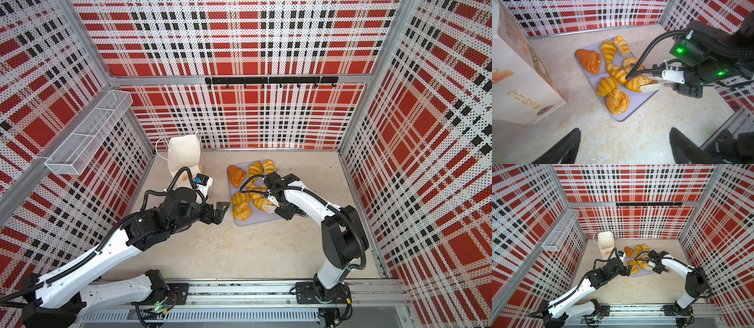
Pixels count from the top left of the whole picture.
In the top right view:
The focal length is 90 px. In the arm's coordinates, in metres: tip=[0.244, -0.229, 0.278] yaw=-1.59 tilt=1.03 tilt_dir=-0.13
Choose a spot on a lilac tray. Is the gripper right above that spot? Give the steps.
Lilac tray: at (635, 99)
Where the gripper would land: (610, 139)
Gap right in the image ~ 0.096 m
Gap up in the image ~ 0.141 m
Image right, in the arm's axes = (cos(yaw), sin(yaw)) = (cos(-1.59), sin(-1.59)) = (-0.019, -1.000)
Image up, in the arm's axes = (-sin(yaw), cos(yaw)) = (1.000, -0.019)
Move = gap right * image right + gap up * image up = 0.096 * (-0.019, -1.000) + 0.141 * (1.000, -0.019) = (0.139, -0.099) m
New position = tip + move = (0.244, -0.229) + (0.139, -0.099) = (0.383, -0.328) m
Length of the move = sqrt(0.139**2 + (-0.099)**2) = 0.171 m
Lined up (within 0.02 m)? 0.171 >= 0.02, so no
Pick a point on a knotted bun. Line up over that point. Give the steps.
Knotted bun: at (617, 101)
Where the gripper would land: (610, 139)
Gap right in the image ~ 0.016 m
Gap up in the image ~ 0.110 m
Image right, in the arm's axes = (cos(yaw), sin(yaw)) = (cos(-1.59), sin(-1.59)) = (-0.019, -1.000)
Image up, in the arm's axes = (-sin(yaw), cos(yaw)) = (1.000, -0.019)
Move = gap right * image right + gap up * image up = 0.016 * (-0.019, -1.000) + 0.110 * (1.000, -0.019) = (0.110, -0.018) m
New position = tip + move = (0.244, -0.229) + (0.110, -0.018) = (0.354, -0.247) m
Length of the move = sqrt(0.110**2 + (-0.018)**2) = 0.111 m
Lined up to begin with (within 0.02 m)? 0.111 >= 0.02, so no
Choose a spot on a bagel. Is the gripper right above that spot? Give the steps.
Bagel: at (629, 62)
Where the gripper would land: (610, 139)
Gap right in the image ~ 0.070 m
Gap up in the image ~ 0.307 m
Image right, in the arm's axes = (cos(yaw), sin(yaw)) = (cos(-1.59), sin(-1.59)) = (-0.019, -1.000)
Image up, in the arm's axes = (-sin(yaw), cos(yaw)) = (1.000, -0.019)
Move = gap right * image right + gap up * image up = 0.070 * (-0.019, -1.000) + 0.307 * (1.000, -0.019) = (0.306, -0.076) m
New position = tip + move = (0.244, -0.229) + (0.306, -0.076) = (0.550, -0.305) m
Length of the move = sqrt(0.306**2 + (-0.076)**2) = 0.315 m
Lined up (within 0.02 m)? 0.315 >= 0.02, so no
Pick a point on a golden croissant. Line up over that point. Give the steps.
Golden croissant: at (636, 84)
Where the gripper would land: (610, 139)
Gap right in the image ~ 0.090 m
Gap up in the image ~ 0.180 m
Image right, in the arm's axes = (cos(yaw), sin(yaw)) = (cos(-1.59), sin(-1.59)) = (-0.019, -1.000)
Image up, in the arm's axes = (-sin(yaw), cos(yaw)) = (1.000, -0.019)
Move = gap right * image right + gap up * image up = 0.090 * (-0.019, -1.000) + 0.180 * (1.000, -0.019) = (0.178, -0.093) m
New position = tip + move = (0.244, -0.229) + (0.178, -0.093) = (0.422, -0.322) m
Length of the move = sqrt(0.178**2 + (-0.093)**2) = 0.201 m
Lined up to begin with (within 0.02 m)? 0.201 >= 0.02, so no
